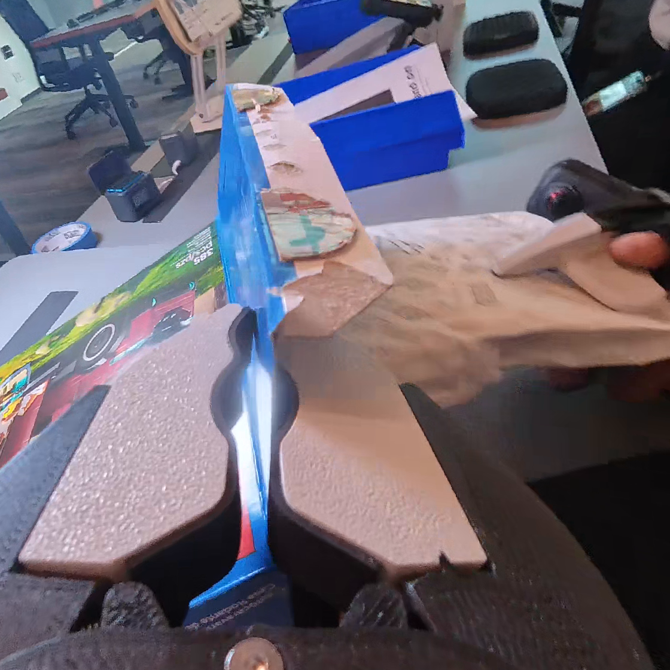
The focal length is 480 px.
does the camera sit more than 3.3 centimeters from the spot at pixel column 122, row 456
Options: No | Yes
Yes
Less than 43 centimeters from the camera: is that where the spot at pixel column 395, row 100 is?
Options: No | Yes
No
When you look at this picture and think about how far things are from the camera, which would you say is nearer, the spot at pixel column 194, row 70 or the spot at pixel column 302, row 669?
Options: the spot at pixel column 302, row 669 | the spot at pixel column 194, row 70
the spot at pixel column 302, row 669
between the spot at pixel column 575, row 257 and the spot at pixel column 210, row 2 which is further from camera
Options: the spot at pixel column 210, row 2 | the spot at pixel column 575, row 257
the spot at pixel column 210, row 2
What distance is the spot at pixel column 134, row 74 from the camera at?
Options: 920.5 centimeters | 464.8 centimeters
464.8 centimeters
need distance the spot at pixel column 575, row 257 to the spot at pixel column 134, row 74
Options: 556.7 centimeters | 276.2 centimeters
556.7 centimeters
